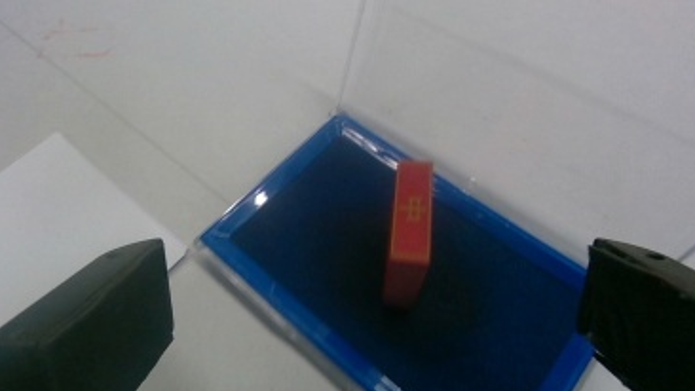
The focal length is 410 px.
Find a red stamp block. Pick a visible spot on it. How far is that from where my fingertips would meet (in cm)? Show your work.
Where the fingertips would meet: pixel (367, 258), depth ~ 11.2 cm
Red stamp block: pixel (409, 232), depth ~ 10.9 cm
Forward = object depth - fingertip depth = 10.9 - 11.2 = -0.3 cm
Right of the fingertips ~ 1.1 cm
Down from the fingertips ~ -0.7 cm
Straight-line distance = sqrt(forward**2 + right**2 + down**2) = sqrt((-0.3)**2 + 1.1**2 + (-0.7)**2) = 1.3 cm
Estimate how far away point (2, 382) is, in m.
0.055
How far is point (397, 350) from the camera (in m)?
0.136
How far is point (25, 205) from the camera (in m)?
0.189
